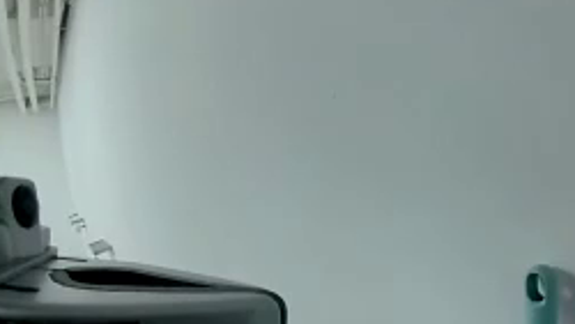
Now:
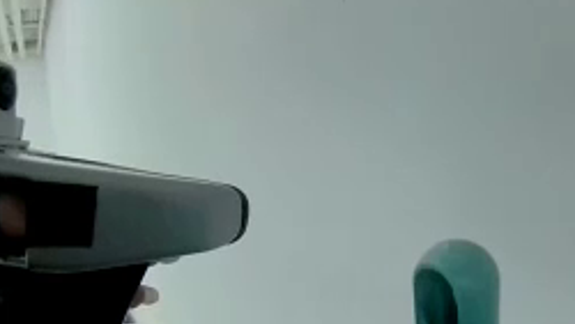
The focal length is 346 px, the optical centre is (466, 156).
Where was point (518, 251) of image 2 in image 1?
[508, 320]
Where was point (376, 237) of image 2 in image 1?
[382, 307]
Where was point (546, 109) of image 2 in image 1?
[522, 198]
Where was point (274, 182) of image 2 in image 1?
[287, 254]
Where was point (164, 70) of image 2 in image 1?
[176, 142]
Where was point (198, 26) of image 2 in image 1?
[206, 106]
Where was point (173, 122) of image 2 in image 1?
[187, 192]
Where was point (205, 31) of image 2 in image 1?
[213, 111]
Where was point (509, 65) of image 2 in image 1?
[487, 160]
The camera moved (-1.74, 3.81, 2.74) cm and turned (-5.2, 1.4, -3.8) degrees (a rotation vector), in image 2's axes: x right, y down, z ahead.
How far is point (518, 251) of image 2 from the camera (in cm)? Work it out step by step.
Match in image 1: (508, 320)
Lens distortion: too large to triangulate
Estimated depth: about 23.1 cm
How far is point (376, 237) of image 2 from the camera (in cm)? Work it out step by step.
Match in image 1: (382, 307)
Lens distortion: too large to triangulate
Estimated depth: about 28.9 cm
